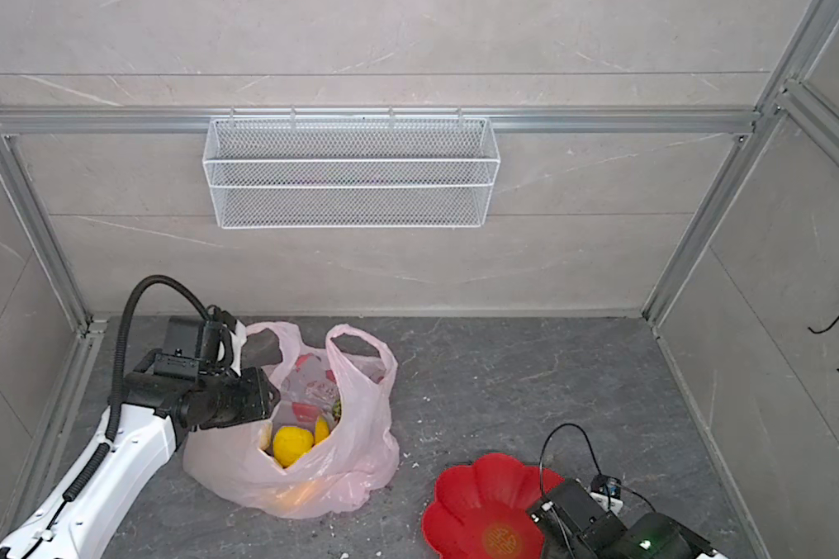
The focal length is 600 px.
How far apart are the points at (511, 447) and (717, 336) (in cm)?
43.6
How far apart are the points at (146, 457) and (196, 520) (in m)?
0.432
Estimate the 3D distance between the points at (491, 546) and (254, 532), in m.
0.366
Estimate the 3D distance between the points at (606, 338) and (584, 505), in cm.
67.0
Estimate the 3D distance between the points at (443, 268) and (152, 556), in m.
0.733
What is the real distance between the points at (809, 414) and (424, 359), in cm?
60.0
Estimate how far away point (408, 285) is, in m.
1.222
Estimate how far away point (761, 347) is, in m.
0.973
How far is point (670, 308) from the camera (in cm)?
123.3
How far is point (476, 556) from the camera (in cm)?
90.6
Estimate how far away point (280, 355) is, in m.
0.911
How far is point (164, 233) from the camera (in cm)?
111.9
